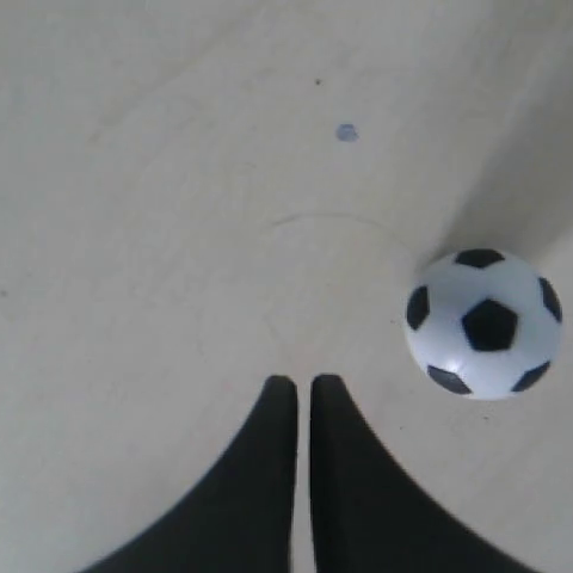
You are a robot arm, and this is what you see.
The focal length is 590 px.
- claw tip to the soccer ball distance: 0.041m
